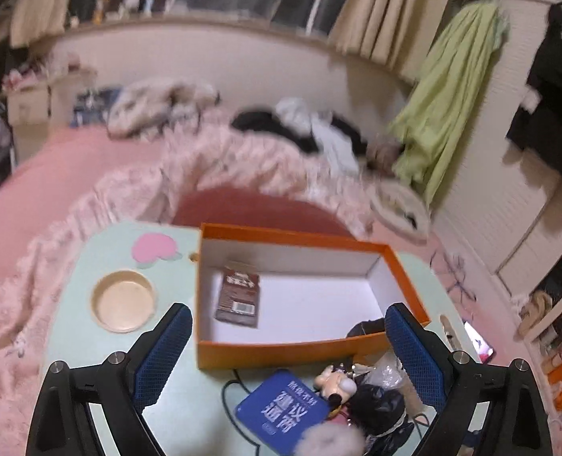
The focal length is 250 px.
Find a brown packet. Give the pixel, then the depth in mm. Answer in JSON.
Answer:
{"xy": [238, 298], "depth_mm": 243}

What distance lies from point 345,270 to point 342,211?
1.096 ft

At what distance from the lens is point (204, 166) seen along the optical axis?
55.2 cm

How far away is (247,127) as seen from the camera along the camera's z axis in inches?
37.83

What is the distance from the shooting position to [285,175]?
604mm

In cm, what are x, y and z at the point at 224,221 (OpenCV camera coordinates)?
(-8.2, -1.0, 35.3)

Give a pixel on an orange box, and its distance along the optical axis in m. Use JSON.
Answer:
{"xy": [289, 350], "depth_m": 0.175}

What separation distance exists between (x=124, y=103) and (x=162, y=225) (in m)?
0.913

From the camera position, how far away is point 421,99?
840 millimetres

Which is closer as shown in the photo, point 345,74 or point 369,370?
point 369,370

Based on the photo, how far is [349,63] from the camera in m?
1.078

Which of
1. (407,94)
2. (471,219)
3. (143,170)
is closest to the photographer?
(143,170)

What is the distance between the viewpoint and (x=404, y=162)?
100.9cm

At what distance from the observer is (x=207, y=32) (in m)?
0.908

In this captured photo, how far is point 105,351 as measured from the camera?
6.52 inches

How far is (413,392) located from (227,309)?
0.214m

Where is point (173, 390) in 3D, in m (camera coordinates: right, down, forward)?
(-0.096, 0.140, 0.165)

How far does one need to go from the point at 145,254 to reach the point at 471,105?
3.764 ft

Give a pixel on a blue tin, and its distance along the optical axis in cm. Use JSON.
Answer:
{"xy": [285, 412], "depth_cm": 16.1}

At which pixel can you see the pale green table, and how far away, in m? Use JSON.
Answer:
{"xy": [193, 416], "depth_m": 0.153}

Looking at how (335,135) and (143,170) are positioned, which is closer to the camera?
(143,170)
